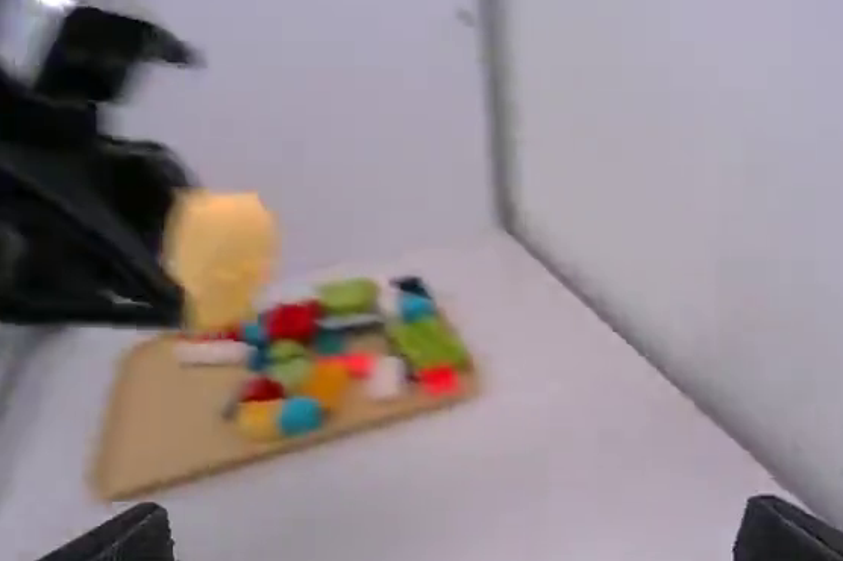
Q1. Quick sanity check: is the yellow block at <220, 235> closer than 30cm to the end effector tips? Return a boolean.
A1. true

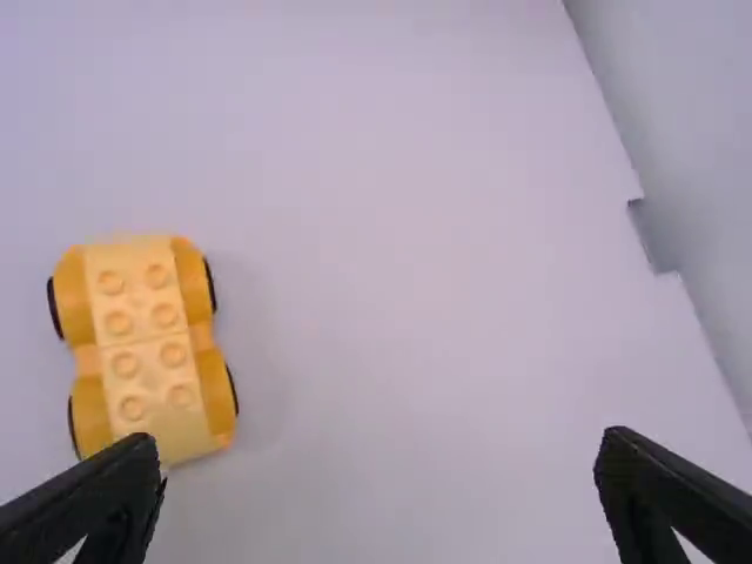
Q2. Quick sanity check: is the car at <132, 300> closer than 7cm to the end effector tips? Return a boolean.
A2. false

